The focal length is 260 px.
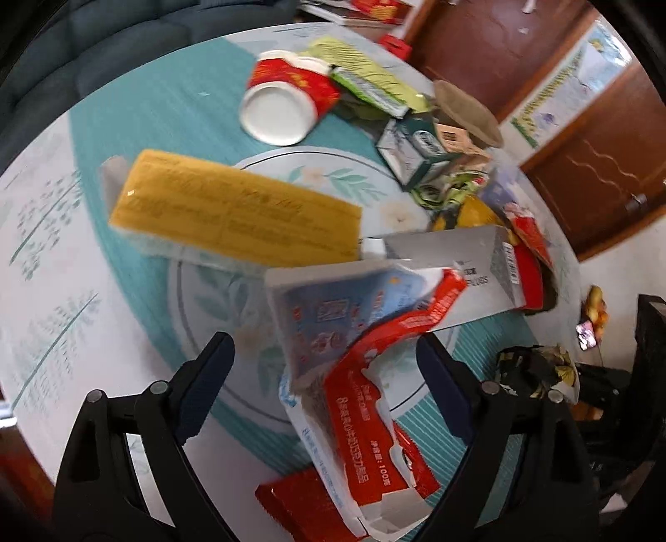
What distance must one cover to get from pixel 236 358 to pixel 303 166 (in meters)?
0.157

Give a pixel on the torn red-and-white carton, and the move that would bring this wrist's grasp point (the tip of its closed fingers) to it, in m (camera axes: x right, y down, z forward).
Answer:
(366, 400), offset (0.022, 0.040, -0.007)

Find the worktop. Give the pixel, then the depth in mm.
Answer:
[137, 138], 173 mm

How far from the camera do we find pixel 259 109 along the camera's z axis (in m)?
0.170

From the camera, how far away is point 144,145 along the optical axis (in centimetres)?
17.3

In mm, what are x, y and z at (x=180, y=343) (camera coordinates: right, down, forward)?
(-90, 51, 135)

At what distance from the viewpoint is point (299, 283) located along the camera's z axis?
0.099m

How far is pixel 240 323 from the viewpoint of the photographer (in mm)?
150

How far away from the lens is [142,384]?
0.384 feet

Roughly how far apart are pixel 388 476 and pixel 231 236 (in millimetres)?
147

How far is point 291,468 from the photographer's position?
124 mm

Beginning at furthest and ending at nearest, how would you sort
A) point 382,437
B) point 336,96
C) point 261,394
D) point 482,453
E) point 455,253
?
point 336,96 → point 455,253 → point 261,394 → point 382,437 → point 482,453

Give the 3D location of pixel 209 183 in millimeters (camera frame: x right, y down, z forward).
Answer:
(-61, -41, 119)

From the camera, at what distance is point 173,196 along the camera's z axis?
111 mm

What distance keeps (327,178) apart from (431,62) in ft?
6.859

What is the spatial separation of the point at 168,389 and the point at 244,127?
0.653 ft

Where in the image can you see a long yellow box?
[233, 209]

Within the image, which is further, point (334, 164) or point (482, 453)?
point (334, 164)

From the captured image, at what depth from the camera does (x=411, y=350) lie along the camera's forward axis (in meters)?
0.173

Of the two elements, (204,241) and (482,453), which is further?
(204,241)
